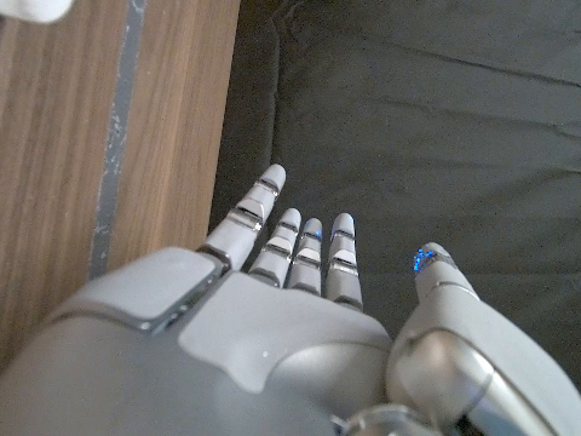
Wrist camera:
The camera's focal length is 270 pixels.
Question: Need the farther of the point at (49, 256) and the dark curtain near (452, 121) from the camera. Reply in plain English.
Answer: Comparing how far the point at (49, 256) and the dark curtain near (452, 121) are from the camera, the farther is the dark curtain near (452, 121).

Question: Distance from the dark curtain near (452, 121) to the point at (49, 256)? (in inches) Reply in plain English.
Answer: Between the point at (49, 256) and the dark curtain near (452, 121), the distance is 22.2 in.

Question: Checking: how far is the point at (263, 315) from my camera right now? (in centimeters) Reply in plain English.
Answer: The point at (263, 315) sits 6.6 cm from the camera.

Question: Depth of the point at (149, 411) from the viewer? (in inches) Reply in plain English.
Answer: The range from the camera to the point at (149, 411) is 1.9 in.

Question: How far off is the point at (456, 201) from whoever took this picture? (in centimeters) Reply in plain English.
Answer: The depth of the point at (456, 201) is 47.8 cm.

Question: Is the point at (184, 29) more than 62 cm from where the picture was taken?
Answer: no

